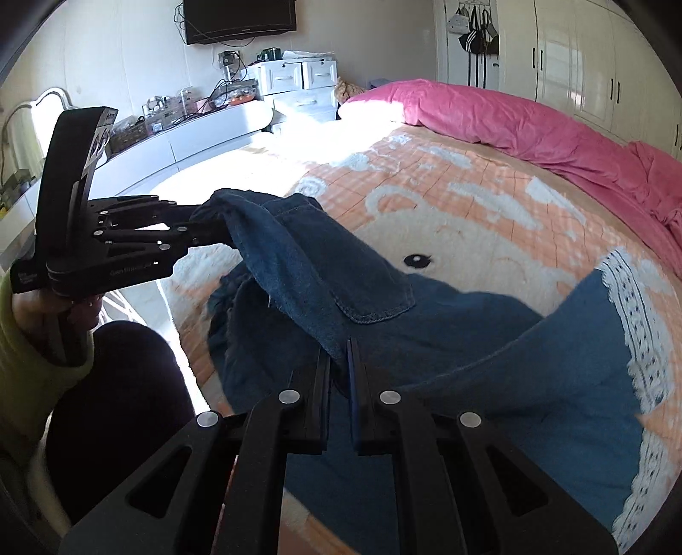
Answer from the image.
What distance is the spot at pixel (212, 321) from the camera at (cm)?
Answer: 21.5
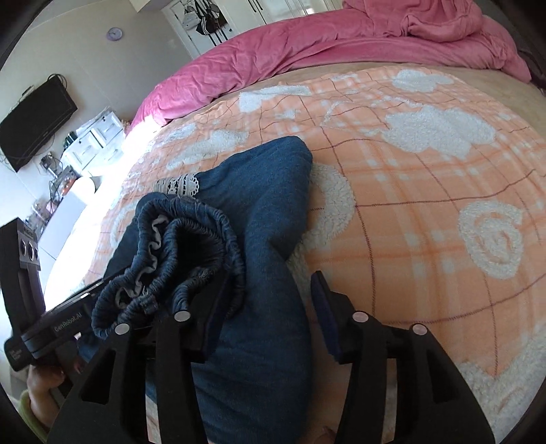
What distance is the spot at pixel (186, 56) from the camera at (cm)?
Answer: 210.4
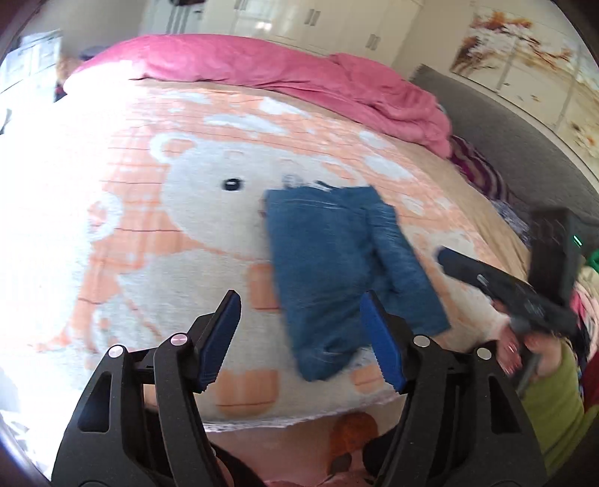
What distance is the spot at pixel (259, 353) from the camera at (cm)?
Answer: 16.1
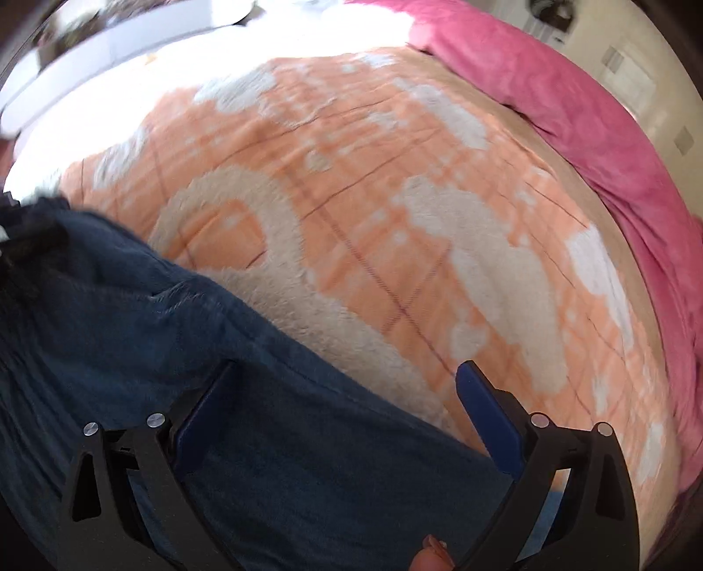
What distance is the spot at pixel (335, 259) from the camera at (cm)?
Answer: 13.7
